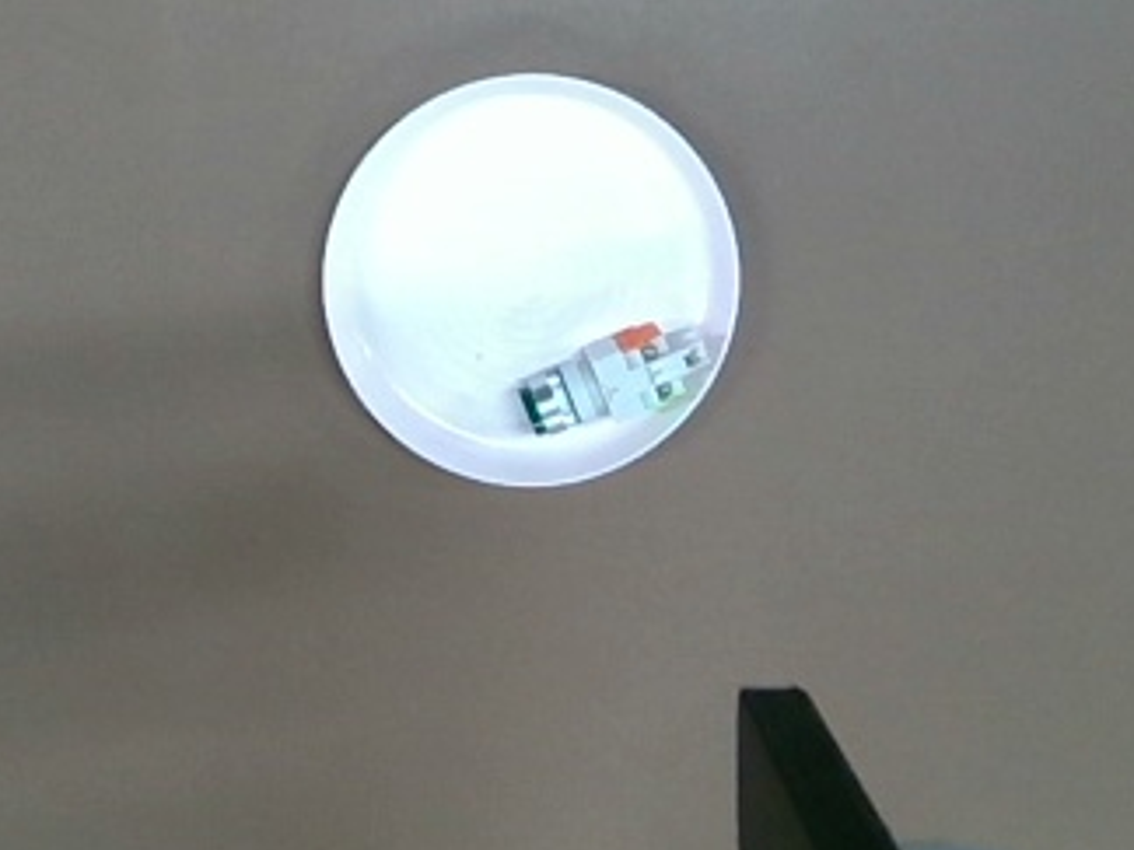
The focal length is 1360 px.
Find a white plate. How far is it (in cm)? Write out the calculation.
Pixel: (533, 218)
Opposite edges: (323, 279), (736, 279)
Size in pixels = 736 - 323 = 413 px
True size ~ 18.4 cm
Distance from the camera = focal length * true size / size in pixels = 1360 * 18.4 / 413 = 60.6 cm
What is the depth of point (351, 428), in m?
0.626
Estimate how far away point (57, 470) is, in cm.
63.1
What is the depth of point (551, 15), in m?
0.606
